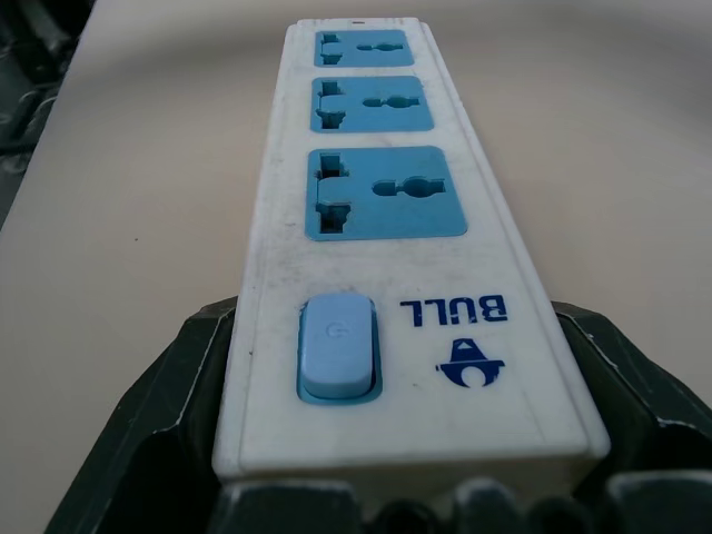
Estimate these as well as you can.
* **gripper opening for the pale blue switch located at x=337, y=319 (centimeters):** 1.1
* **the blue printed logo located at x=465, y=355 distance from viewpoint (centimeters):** 6.7
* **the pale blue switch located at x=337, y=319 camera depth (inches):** 2.7
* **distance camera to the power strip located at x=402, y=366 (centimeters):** 6.6
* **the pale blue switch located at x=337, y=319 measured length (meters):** 0.016
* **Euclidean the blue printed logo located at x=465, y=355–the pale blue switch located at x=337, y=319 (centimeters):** 2.0
